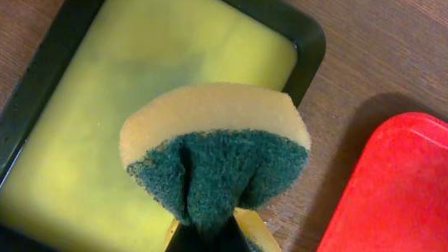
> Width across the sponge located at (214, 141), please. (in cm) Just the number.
4.3
